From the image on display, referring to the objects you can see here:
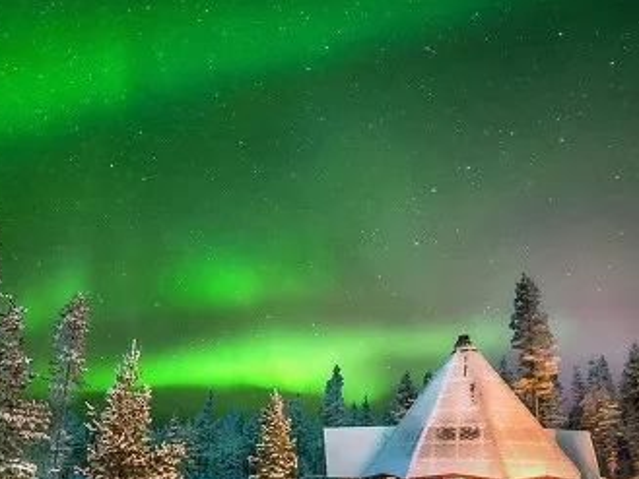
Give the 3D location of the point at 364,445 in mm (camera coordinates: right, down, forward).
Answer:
(2927, 14595, 42262)

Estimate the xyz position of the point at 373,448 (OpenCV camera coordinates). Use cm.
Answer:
(357, 1472, 4193)

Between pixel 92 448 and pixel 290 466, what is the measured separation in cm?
904

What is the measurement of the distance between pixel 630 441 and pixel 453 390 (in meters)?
37.1

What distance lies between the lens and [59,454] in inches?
1693

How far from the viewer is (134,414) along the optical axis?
1891 cm

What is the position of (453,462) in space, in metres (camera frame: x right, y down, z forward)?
(7.65, 13.23, 35.93)

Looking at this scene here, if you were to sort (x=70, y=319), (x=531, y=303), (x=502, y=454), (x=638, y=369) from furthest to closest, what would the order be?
(x=638, y=369), (x=531, y=303), (x=70, y=319), (x=502, y=454)

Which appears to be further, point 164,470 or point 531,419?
point 531,419

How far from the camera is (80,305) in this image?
144 ft

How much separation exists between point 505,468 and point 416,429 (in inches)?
231

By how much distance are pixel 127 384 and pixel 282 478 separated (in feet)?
27.7

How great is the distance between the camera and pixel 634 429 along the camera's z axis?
6555 centimetres

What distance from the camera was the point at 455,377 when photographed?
40813 mm

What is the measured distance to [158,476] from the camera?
61.2ft

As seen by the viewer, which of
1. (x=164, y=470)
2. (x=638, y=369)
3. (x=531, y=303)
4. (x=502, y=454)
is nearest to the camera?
(x=164, y=470)

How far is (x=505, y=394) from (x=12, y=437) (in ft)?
99.2

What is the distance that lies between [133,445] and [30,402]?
5388mm

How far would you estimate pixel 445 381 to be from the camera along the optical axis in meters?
40.7

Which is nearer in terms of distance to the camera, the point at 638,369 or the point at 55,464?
the point at 55,464

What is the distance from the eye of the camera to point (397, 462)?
124 ft

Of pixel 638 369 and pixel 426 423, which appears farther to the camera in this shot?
pixel 638 369

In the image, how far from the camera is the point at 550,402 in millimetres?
52466
